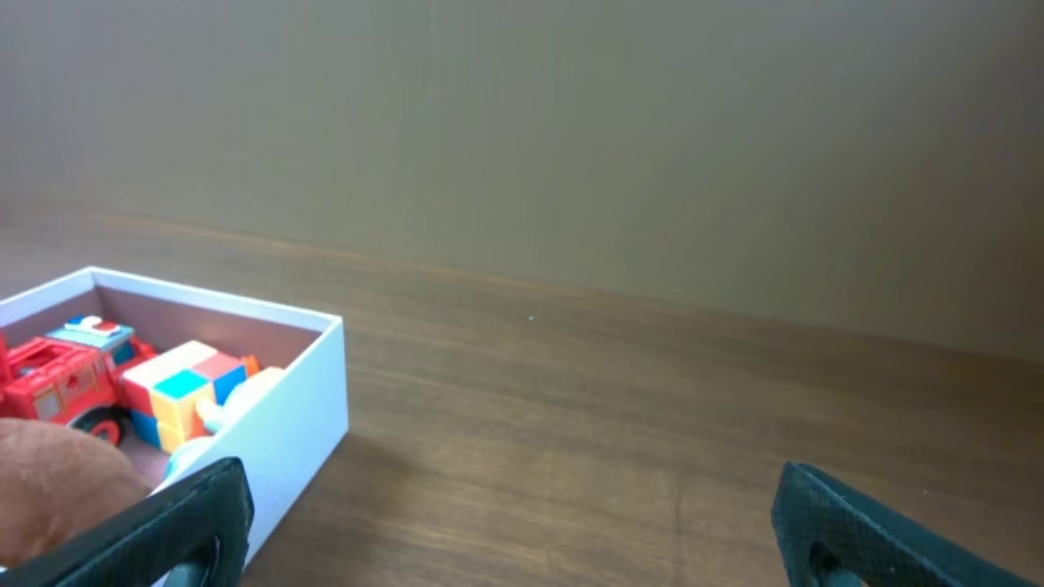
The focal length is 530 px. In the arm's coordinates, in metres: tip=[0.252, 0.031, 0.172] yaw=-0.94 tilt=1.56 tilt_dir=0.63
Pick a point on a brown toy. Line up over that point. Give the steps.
Brown toy: at (70, 480)
Spot straight below the gripper: below the image
Offset right in the image ≈ -0.179 m
Offset up in the image ≈ 0.096 m
Image right, in the arm's axes = (cos(yaw), sin(yaw)) = (cos(-0.94), sin(-0.94)) = (0.590, -0.808)
Image up, in the arm's axes = (-sin(yaw), cos(yaw)) = (0.808, 0.590)
Move = offset right · image right + offset up · image up = -0.179 · (0.590, -0.808) + 0.096 · (0.808, 0.590) = (-0.028, 0.201) m
Goal = tip + move = (0.252, 0.031) + (-0.028, 0.201) = (0.224, 0.232) m
Length of the move = √((-0.028)² + 0.201²) = 0.203 m
Lined up already (within 0.02 m)? 0.203 ≥ 0.02, so no
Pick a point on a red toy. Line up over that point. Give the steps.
Red toy: at (62, 369)
Spot straight below the gripper: below the image
Offset right in the image ≈ -0.242 m
Offset up in the image ≈ 0.173 m
Image right, in the arm's axes = (cos(yaw), sin(yaw)) = (cos(-0.94), sin(-0.94)) = (0.590, -0.808)
Image up, in the arm's axes = (-sin(yaw), cos(yaw)) = (0.808, 0.590)
Move = offset right · image right + offset up · image up = -0.242 · (0.590, -0.808) + 0.173 · (0.808, 0.590) = (-0.003, 0.298) m
Goal = tip + move = (0.252, 0.031) + (-0.003, 0.298) = (0.249, 0.329) m
Length of the move = √((-0.003)² + 0.298²) = 0.298 m
Lined up already (within 0.02 m)? 0.298 ≥ 0.02, so no
